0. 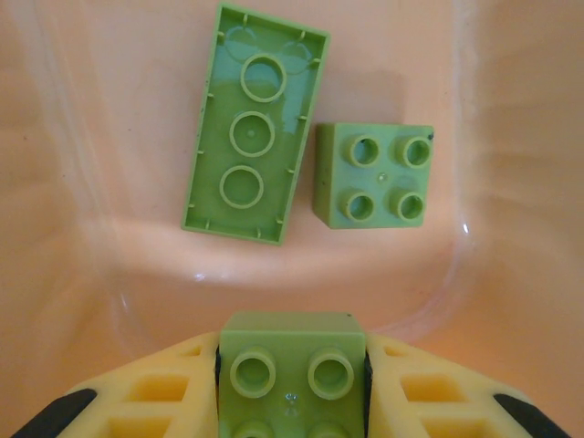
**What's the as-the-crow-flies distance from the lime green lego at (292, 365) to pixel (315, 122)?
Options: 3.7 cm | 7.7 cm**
7.7 cm

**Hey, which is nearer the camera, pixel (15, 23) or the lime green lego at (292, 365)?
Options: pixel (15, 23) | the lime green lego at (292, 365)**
the lime green lego at (292, 365)

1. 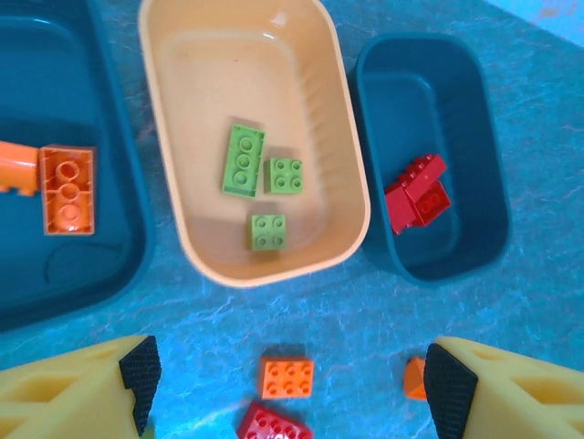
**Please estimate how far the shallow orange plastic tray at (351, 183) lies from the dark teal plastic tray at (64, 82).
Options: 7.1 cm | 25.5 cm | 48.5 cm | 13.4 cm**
25.5 cm

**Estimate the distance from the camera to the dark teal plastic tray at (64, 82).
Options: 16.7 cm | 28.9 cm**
28.9 cm

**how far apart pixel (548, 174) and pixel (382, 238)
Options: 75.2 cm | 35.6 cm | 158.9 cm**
35.6 cm

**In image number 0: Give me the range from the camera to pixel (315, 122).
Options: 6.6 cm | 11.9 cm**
11.9 cm

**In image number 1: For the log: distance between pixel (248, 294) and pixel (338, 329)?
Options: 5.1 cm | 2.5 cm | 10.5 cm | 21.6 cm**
10.5 cm

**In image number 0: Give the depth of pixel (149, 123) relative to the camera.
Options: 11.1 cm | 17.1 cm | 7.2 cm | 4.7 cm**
11.1 cm

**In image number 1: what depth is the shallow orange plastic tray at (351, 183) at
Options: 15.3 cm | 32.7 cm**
32.7 cm

